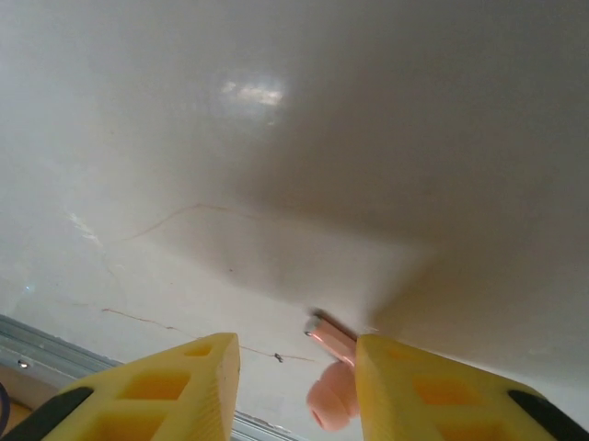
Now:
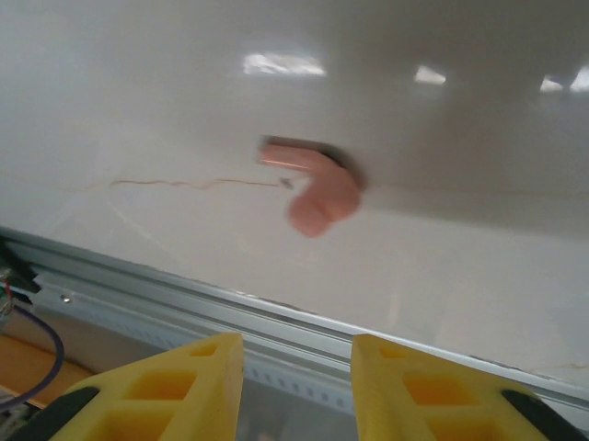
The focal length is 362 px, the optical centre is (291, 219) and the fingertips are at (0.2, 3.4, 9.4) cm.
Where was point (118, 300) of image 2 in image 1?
[82, 375]
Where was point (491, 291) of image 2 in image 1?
out of view
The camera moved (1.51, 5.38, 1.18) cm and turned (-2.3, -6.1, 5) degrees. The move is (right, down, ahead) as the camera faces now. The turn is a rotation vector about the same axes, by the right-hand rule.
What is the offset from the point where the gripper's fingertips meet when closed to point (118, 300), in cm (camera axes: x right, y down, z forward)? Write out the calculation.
In image 1: (82, 375)
Lens distortion: small
Without the rotation = (82, 375) rotated by (2.3, 6.1, -5) degrees = (146, 365)
Disparity in y = 365 - 300 = 65 px
Pixels from centre = 365 - 219 = 146 px
Depth = (focal length × move down - pixels from centre × move ahead) / disparity = (362 × 5.38 - 146 × 1.18) / 65 = (1947.56 - 172.28) / 65 = 1775.28 / 65 = 27.3 cm
Right of the camera ≈ -13.2 cm
Down from the camera ≈ 6.3 cm
From the fingertips = (right, down, depth) - fingertips = (-13.2, 6.3, 27.3) - (0.2, 3.4, 9.4) = (-13.4, 2.9, 17.9) cm
Is that point where the fingertips would close? no
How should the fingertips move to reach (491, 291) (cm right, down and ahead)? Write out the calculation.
In image 1: out of view, so can't triangulate
Estimated depth ≈ 11.8 cm
Right of the camera = (x - centre x) × depth / focal length = (491 - 291) × 11.8 / 362 = 6.5 cm
Down from the camera = (y - centre y) × depth / focal length = (291 - 219) × 11.8 / 362 = 2.3 cm
From the fingertips = (right, down, depth) - fingertips = (6.5, 2.3, 11.8) - (0.2, 3.4, 9.4) = (6.3, -1.1, 2.4) cm
Is that point where the fingertips would close? no
